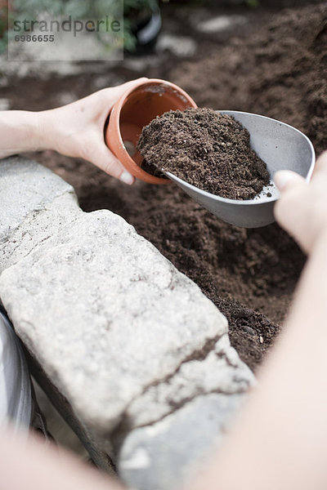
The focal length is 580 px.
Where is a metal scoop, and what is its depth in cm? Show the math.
Pixel: (275, 158)
Endpoints: (218, 216), (297, 130)
Size in pixels = sqrt((297 - 218)^2 + (216 - 130)^2) = 117 px
Physical size ≈ 10.2 cm
Depth = focal length * physical size / size in pixels = 580 * 10.2 / 117 = 50.6 cm
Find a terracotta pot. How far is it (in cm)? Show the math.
Pixel: (140, 118)
Endpoints: (121, 162), (162, 80)
Size in pixels = sqrt((162 - 121)^2 + (162 - 80)^2) = 92 px
Physical size ≈ 9.0 cm
Depth = focal length * physical size / size in pixels = 580 * 9.0 / 92 = 56.7 cm
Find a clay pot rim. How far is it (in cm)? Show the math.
Pixel: (117, 127)
Endpoints: (134, 175), (150, 78)
Size in pixels = sqrt((150 - 134)^2 + (175 - 78)^2) = 98 px
Physical size ≈ 9.2 cm
Depth = focal length * physical size / size in pixels = 580 * 9.2 / 98 = 54.4 cm
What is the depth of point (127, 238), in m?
0.478
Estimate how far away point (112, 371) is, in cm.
40.8
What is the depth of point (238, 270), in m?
0.609
